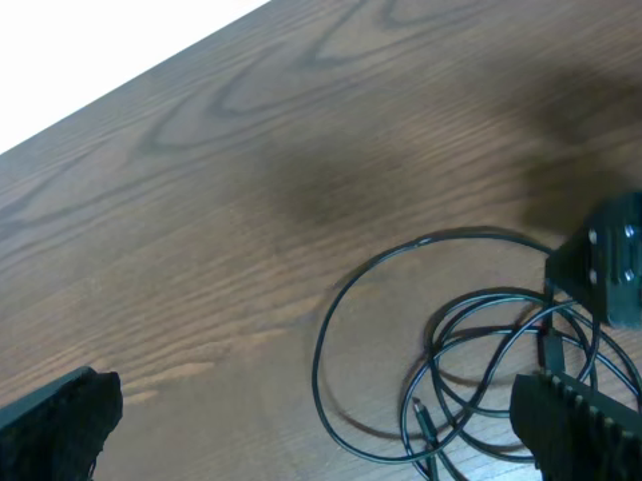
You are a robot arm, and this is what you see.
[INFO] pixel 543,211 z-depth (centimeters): 36.5
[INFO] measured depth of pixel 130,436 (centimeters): 39.2
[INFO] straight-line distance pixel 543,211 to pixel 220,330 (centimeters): 30.3
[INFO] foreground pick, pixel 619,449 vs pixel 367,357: pixel 619,449
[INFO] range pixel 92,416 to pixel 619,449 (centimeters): 9.0
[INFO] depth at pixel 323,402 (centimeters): 36.3
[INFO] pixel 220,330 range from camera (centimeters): 40.1
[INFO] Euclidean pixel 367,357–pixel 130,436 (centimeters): 22.9
